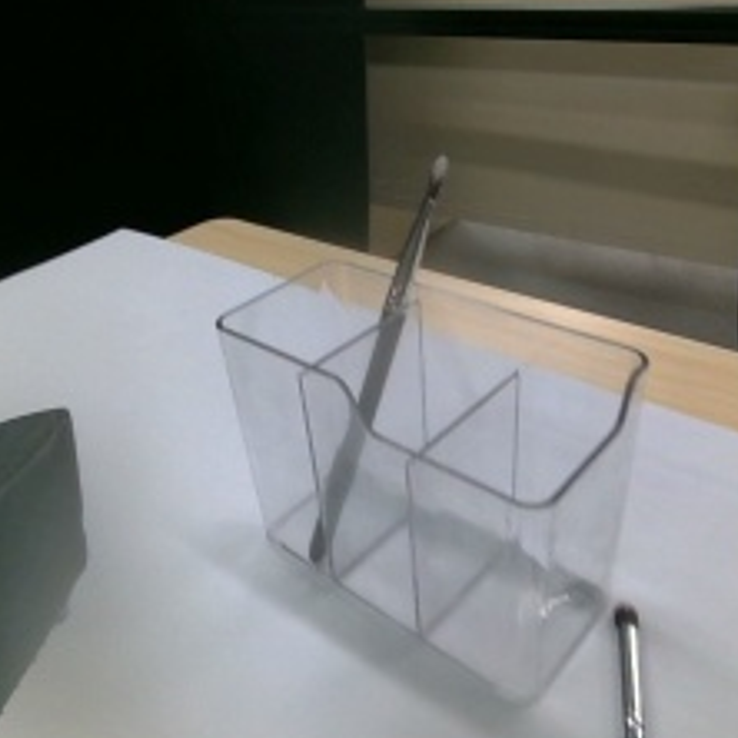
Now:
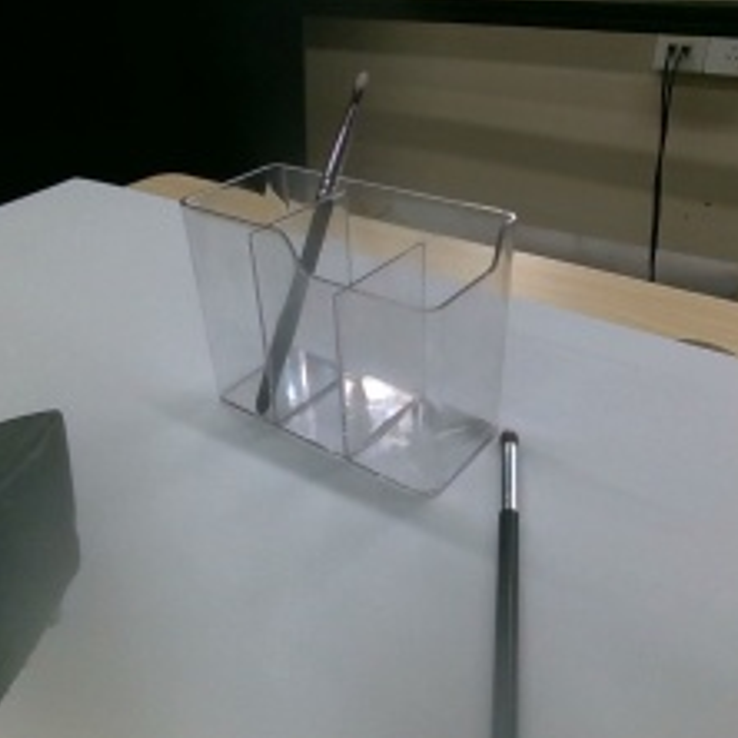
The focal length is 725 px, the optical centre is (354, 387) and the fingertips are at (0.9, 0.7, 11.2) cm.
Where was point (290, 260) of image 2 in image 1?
[347, 405]
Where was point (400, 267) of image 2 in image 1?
[490, 418]
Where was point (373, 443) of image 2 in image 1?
[452, 616]
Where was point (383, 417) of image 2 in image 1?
[464, 577]
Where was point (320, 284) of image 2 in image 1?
[386, 446]
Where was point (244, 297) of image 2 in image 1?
[293, 430]
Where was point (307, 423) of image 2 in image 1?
[370, 581]
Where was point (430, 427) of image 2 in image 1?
[525, 596]
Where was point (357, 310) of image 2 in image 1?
[436, 485]
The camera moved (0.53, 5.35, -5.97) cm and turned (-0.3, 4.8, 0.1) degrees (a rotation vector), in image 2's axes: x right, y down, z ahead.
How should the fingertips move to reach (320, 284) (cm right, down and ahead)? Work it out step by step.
In image 1: (386, 446)
Lens distortion: small
With the camera's turn undone = (386, 446) rotated by (0.3, -4.8, -0.1) degrees = (325, 442)
Disparity in y = 442 - 284 = 158 px
Pixels from centre = 442 - 387 = 55 px
Depth = (focal length · move down - pixels from centre · move ahead) / disparity = (725 · 5.35 - 55 · (-5.97)) / 158 = (3878.75 - (-328.35)) / 158 = 4207.1 / 158 = 26.6 cm
Right of the camera = (x - centre x) · depth / focal length = (320 - 354) · 26.6 / 725 = -1.2 cm
Down from the camera = (y - centre y) · depth / focal length = (284 - 387) · 26.6 / 725 = -3.8 cm
From the fingertips = (right, down, depth) - fingertips = (-1.2, -3.8, 26.6) - (0.9, 0.7, 11.2) = (-2.1, -4.5, 15.4) cm
Would closing now pinch that exact spot? no
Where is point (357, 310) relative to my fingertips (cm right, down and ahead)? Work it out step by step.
In image 1: (436, 485)
Lens distortion: small
With the camera's turn undone = (436, 485) rotated by (0.3, -4.8, -0.1) degrees = (375, 480)
Disparity in y = 480 - 310 = 170 px
Pixels from centre = 480 - 387 = 93 px
Depth = (focal length · move down - pixels from centre · move ahead) / disparity = (725 · 5.35 - 93 · (-5.97)) / 170 = (3878.75 - (-555.21)) / 170 = 4433.96 / 170 = 26.1 cm
Right of the camera = (x - centre x) · depth / focal length = (357 - 354) · 26.1 / 725 = 0.1 cm
Down from the camera = (y - centre y) · depth / focal length = (310 - 387) · 26.1 / 725 = -2.8 cm
From the fingertips = (right, down, depth) - fingertips = (0.1, -2.8, 26.1) - (0.9, 0.7, 11.2) = (-0.8, -3.5, 14.9) cm
Would closing now pinch that exact spot? no
